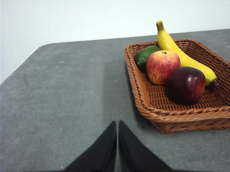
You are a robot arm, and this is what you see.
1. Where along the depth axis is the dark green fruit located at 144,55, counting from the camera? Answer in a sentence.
Its depth is about 38.3 centimetres.
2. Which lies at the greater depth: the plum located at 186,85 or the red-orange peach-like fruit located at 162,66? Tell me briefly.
Farther: the red-orange peach-like fruit
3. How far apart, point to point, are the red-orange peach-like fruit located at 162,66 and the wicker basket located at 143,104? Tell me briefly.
Around 12.5 centimetres.
